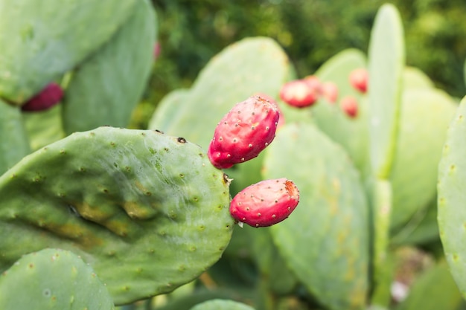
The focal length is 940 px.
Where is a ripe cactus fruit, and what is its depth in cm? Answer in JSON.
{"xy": [243, 132], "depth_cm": 85.3}
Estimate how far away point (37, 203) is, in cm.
90.7
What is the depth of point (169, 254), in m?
0.92
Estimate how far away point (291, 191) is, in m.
0.86
